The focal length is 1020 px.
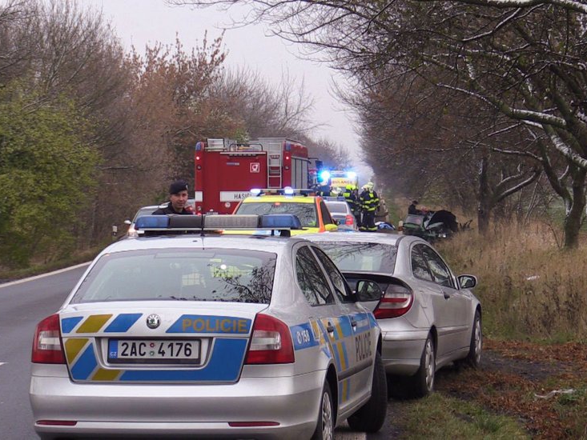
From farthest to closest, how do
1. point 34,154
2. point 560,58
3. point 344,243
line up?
point 34,154 → point 560,58 → point 344,243

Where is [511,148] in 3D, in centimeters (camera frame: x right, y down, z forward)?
(606, -199, 2831)

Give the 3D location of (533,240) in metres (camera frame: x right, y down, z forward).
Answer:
(6.04, 0.51, 25.56)

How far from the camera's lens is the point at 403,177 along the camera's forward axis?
2197 inches

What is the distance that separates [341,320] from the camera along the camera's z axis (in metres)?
6.65

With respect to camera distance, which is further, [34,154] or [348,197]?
[348,197]

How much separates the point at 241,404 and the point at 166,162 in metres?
38.1

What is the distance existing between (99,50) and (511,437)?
3112cm

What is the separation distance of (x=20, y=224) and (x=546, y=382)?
57.8 feet

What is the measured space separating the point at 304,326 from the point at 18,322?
9.21 meters

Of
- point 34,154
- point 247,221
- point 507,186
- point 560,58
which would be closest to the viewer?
point 247,221

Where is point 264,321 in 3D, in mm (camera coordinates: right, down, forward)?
(-154, 543, 5476)

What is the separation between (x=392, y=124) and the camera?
75.7 feet

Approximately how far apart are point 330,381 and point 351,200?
23743 millimetres

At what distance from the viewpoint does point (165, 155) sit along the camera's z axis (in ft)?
141

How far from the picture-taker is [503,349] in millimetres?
12155

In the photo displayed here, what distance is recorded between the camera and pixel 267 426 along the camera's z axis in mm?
5331

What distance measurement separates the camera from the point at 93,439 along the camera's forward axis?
5460 millimetres

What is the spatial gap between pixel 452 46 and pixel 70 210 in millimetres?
17381

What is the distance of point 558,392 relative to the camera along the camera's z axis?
866 centimetres

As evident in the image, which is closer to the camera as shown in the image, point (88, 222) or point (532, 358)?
point (532, 358)

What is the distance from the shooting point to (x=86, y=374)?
547cm

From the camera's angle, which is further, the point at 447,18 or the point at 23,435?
the point at 447,18
